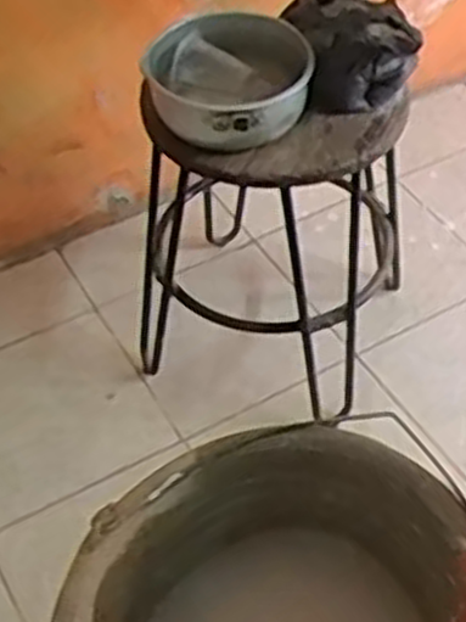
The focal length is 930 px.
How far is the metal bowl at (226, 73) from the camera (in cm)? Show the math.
Endpoints: (139, 68), (314, 68)
True size ≈ 20.5 cm
Apparent size = 314 − 139 = 175 px
Depth = focal length × true size / apparent size = 930 × 20.5 / 175 = 108.9 cm
